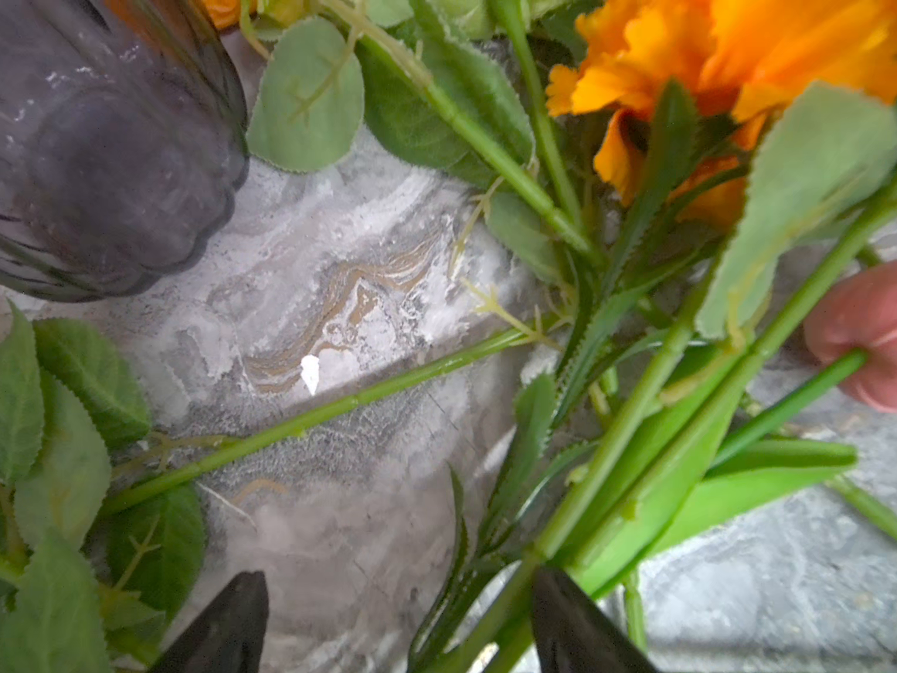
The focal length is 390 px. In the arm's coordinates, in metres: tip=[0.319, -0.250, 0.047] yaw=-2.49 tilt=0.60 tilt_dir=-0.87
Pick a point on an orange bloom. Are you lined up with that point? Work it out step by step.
Orange bloom: pixel (746, 52)
Going straight down, the gripper lands at: (402, 538)
Gap right in the image: about 0.068 m
Gap up in the image: about 0.103 m
Image right, in the arm's axes = (cos(yaw), sin(yaw)) = (cos(-2.49), sin(-2.49)) = (-0.795, -0.606)
Image up, in the arm's axes = (-sin(yaw), cos(yaw)) = (0.606, -0.795)
Move = gap right * image right + gap up * image up = 0.068 * (-0.795, -0.606) + 0.103 * (0.606, -0.795) = (0.008, -0.123) m
Target = tip + move = (0.319, -0.250) + (0.008, -0.123) = (0.327, -0.373) m
Distance to move = sqrt(0.008^2 + (-0.123)^2) = 0.123 m
Lined up (within 0.02 m)? 0.123 >= 0.02, so no
